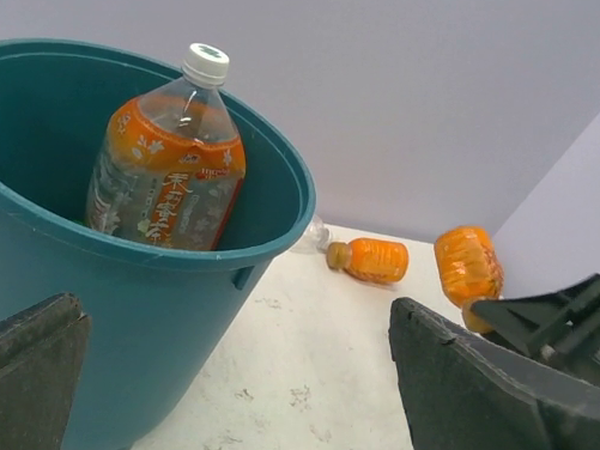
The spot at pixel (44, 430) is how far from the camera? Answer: About 113 millimetres.
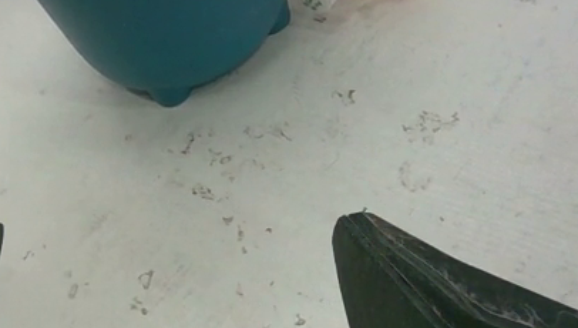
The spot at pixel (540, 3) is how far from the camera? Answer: About 505 millimetres.
